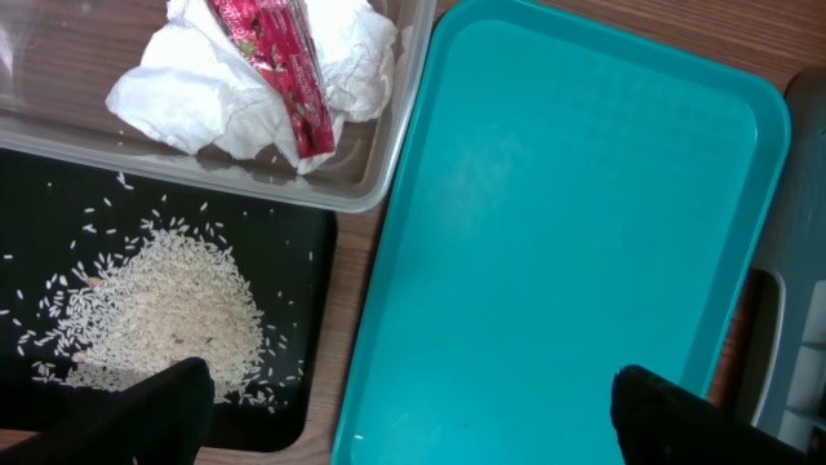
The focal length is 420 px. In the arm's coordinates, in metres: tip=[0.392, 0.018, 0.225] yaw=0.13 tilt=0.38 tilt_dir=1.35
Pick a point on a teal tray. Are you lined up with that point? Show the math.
Teal tray: pixel (598, 144)
Going straight down, the gripper lands at: (372, 247)
Error right in the picture: about 0.177 m
Error up in the picture: about 0.082 m
Picture right, in the arm's axes = (cos(yaw), sin(yaw)) = (cos(0.13), sin(0.13)) = (0.992, 0.130)
Picture up, in the arm's axes = (-sin(yaw), cos(yaw)) = (-0.130, 0.992)
Move = error right * picture right + error up * picture up = 0.177 * (0.992, 0.130) + 0.082 * (-0.130, 0.992) = (0.165, 0.104) m
Goal = tip + move = (0.392, 0.018) + (0.165, 0.104) = (0.557, 0.122) m
Distance to move = sqrt(0.165^2 + 0.104^2) = 0.195 m
Lined up (within 0.02 m)? 0.195 >= 0.02, so no
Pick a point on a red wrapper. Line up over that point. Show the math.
Red wrapper: pixel (262, 23)
Going straight down, the gripper lands at: (372, 247)
Error right in the picture: about -0.069 m
Error up in the picture: about 0.144 m
Picture right, in the arm's axes = (cos(yaw), sin(yaw)) = (cos(0.13), sin(0.13)) = (0.992, 0.130)
Picture up, in the arm's axes = (-sin(yaw), cos(yaw)) = (-0.130, 0.992)
Move = error right * picture right + error up * picture up = -0.069 * (0.992, 0.130) + 0.144 * (-0.130, 0.992) = (-0.087, 0.134) m
Goal = tip + move = (0.392, 0.018) + (-0.087, 0.134) = (0.305, 0.152) m
Distance to move = sqrt((-0.087)^2 + 0.134^2) = 0.160 m
Already lined up (within 0.02 m)? 0.160 >= 0.02, so no
